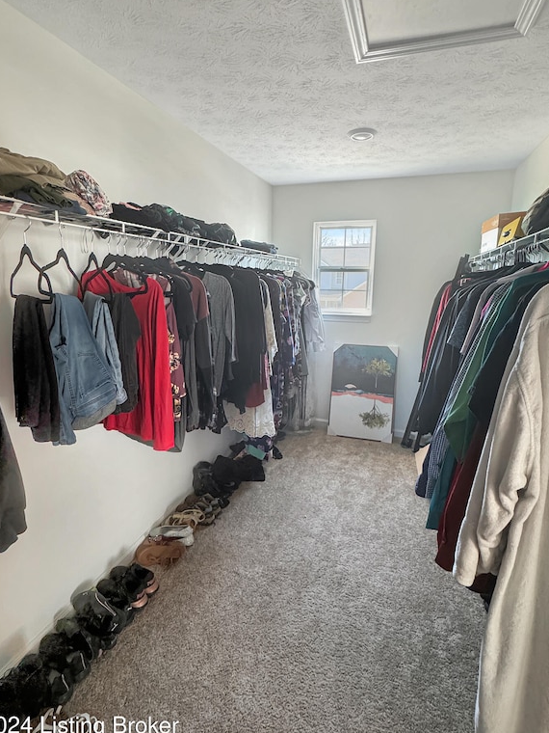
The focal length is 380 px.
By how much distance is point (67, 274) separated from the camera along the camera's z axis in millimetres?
1600

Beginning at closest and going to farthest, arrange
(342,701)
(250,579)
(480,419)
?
(480,419), (342,701), (250,579)

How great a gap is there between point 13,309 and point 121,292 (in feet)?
1.26

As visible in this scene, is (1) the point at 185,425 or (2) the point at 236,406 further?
(2) the point at 236,406

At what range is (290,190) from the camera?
379 cm

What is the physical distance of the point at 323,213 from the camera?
3.73 metres

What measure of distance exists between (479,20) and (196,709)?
8.84 ft

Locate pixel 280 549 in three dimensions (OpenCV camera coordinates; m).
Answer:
(0.03, 1.05, 2.26)

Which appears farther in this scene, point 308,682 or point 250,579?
point 250,579

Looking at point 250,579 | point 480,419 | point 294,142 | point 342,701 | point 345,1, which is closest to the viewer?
point 480,419

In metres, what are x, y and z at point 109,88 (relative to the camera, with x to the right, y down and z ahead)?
(-0.78, -1.31, 1.73)

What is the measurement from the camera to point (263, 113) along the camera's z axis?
6.94 feet

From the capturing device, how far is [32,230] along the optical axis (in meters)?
1.43

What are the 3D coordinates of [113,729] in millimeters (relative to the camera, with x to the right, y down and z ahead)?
(-565, 1263, 1381)

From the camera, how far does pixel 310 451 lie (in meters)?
3.51

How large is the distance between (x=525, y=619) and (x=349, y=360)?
9.96ft

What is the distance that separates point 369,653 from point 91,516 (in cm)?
138

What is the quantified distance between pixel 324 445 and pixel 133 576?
2.10 meters

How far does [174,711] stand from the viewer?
4.71 ft

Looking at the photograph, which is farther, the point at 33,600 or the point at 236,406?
the point at 236,406

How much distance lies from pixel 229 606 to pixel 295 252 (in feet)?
10.2

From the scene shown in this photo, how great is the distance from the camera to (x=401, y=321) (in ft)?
12.1

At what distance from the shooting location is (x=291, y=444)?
12.1ft
